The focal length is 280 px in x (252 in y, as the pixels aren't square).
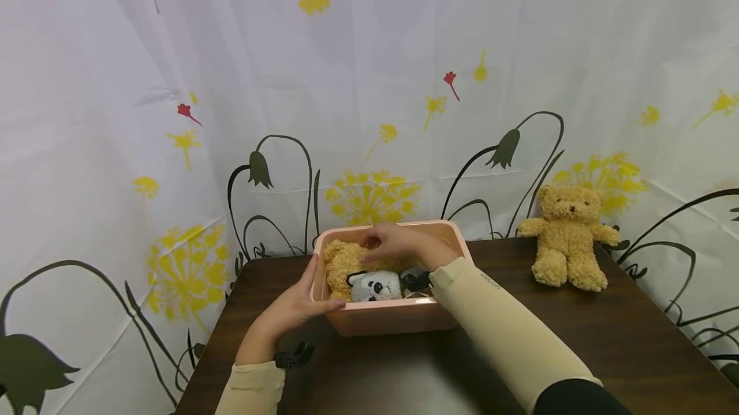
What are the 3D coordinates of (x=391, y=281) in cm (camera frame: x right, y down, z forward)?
(1.9, 15.3, 52.9)

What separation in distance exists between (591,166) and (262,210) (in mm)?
871

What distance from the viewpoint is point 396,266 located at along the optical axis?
589mm

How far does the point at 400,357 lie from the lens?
2.018 feet

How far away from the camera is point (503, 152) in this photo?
0.702 m

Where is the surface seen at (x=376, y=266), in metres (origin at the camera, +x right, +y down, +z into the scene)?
(-0.010, 0.136, 0.589)

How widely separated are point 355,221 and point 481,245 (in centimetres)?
39.3

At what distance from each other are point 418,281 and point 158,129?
568 millimetres

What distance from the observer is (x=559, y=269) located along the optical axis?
66.9 centimetres

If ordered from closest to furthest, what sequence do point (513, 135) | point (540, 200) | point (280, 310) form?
point (280, 310), point (513, 135), point (540, 200)

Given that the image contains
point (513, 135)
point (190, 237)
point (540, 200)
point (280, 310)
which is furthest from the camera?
point (540, 200)

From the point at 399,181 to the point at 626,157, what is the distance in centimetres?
57.3

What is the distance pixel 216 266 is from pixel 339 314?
1.136ft

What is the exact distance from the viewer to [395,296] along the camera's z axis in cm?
51.6

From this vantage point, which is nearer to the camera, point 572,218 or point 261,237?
point 572,218

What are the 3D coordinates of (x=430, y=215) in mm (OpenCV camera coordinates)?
(137, 22, 788)

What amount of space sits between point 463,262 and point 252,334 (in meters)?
0.359

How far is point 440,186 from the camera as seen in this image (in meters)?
0.744

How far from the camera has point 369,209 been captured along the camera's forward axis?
0.769 meters

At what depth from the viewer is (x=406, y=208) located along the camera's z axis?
0.775 metres

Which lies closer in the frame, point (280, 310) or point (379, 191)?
point (280, 310)

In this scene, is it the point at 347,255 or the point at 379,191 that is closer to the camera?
the point at 347,255

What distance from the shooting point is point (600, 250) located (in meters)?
0.786
